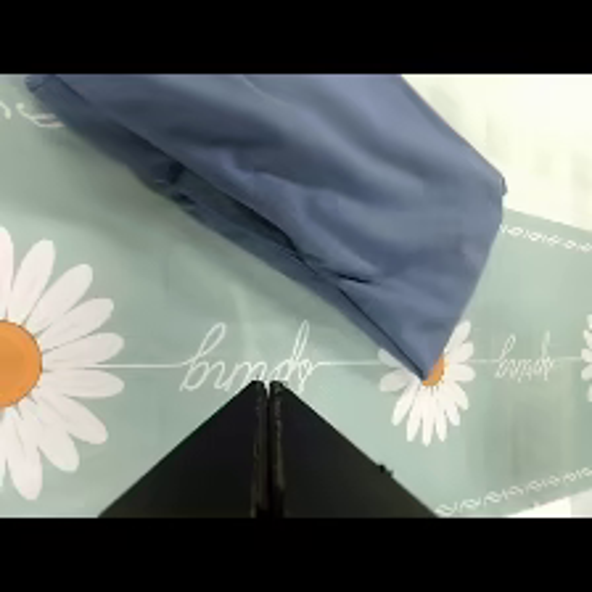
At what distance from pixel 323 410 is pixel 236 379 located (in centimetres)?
7.4

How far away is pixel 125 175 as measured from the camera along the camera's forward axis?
0.322 m

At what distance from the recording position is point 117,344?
315 millimetres

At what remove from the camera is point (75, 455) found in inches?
11.77

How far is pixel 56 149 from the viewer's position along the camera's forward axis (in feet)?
0.984

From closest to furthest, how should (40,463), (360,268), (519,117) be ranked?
1. (40,463)
2. (360,268)
3. (519,117)

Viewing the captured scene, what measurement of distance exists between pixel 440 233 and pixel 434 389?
12.3 centimetres

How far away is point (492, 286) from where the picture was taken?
54.2cm

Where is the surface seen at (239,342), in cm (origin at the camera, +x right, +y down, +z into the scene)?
(-2.1, 2.1, 36.4)

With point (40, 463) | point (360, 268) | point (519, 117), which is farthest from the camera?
point (519, 117)

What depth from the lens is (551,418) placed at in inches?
23.74

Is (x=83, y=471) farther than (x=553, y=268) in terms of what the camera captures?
No

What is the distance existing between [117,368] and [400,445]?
0.752ft

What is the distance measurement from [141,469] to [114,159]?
0.157 meters

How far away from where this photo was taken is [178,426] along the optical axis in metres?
0.336

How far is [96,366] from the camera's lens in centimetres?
30.7

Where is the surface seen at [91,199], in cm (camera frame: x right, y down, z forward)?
(-9.0, -5.2, 31.0)

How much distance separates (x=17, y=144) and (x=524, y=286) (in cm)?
45.4

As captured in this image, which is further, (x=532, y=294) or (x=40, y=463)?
(x=532, y=294)

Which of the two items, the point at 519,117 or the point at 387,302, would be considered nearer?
the point at 387,302

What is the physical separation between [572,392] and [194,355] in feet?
1.477

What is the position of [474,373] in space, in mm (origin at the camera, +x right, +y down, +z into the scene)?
(163, 56, 521)

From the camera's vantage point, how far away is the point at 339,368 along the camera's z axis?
417 mm
